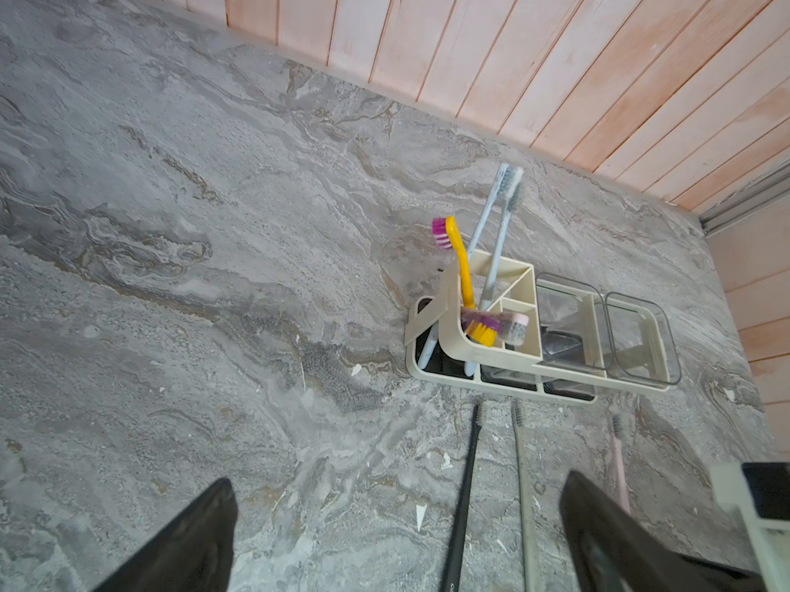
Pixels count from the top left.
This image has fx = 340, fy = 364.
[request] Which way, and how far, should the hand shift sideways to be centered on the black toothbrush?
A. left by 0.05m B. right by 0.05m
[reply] B.
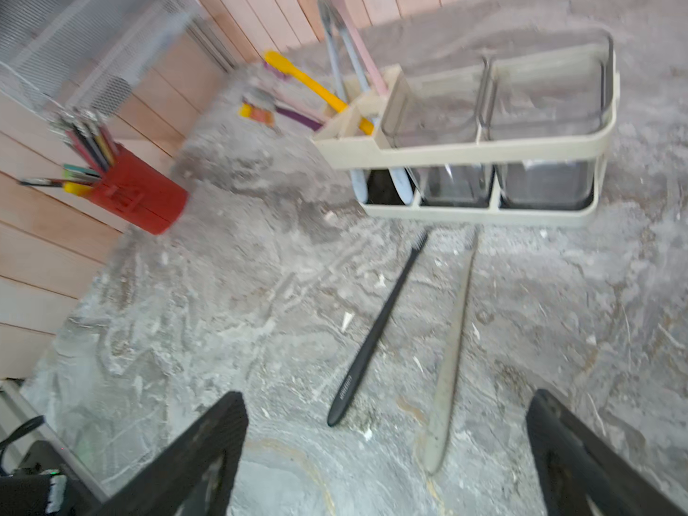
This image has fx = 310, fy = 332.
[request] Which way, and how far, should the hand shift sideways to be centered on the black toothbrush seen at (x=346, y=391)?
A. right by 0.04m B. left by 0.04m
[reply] B.
